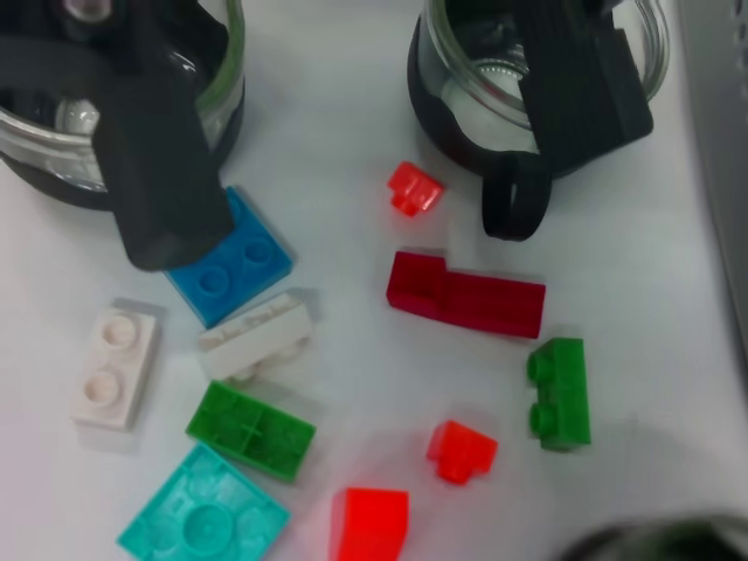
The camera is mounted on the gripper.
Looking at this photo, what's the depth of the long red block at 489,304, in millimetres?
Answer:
Approx. 220 millimetres.
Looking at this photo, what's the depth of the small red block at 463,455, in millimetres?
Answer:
Approx. 200 millimetres.
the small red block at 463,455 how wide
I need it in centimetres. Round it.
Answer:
Approx. 2 centimetres.
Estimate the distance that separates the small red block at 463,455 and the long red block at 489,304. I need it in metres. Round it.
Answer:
Approx. 0.05 metres.
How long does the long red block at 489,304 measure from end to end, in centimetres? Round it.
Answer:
Approx. 5 centimetres.
